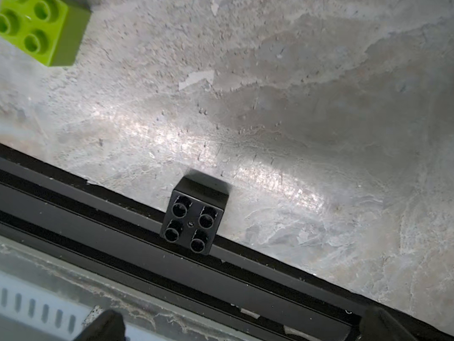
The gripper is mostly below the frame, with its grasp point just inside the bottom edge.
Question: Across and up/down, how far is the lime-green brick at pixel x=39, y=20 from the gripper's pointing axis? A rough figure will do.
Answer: 0.10 m to the left, 0.08 m up

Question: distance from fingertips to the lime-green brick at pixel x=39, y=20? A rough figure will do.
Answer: 0.16 m

